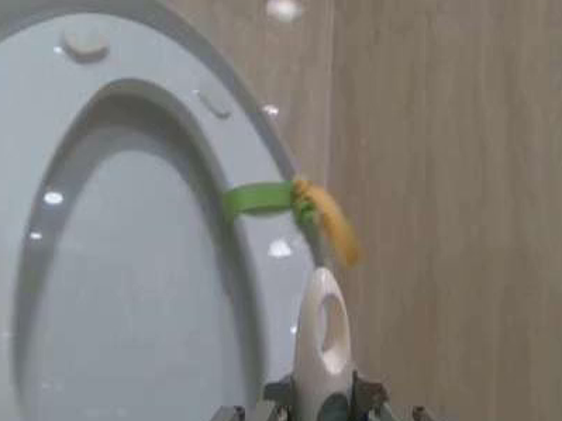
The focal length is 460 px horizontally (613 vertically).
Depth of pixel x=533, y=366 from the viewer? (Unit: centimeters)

57.8

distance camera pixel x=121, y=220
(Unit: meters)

0.441

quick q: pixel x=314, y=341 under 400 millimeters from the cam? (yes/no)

Yes.

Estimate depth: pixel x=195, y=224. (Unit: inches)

18.9

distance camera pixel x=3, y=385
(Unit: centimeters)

28.1

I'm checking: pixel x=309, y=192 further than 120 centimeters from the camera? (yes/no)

No.

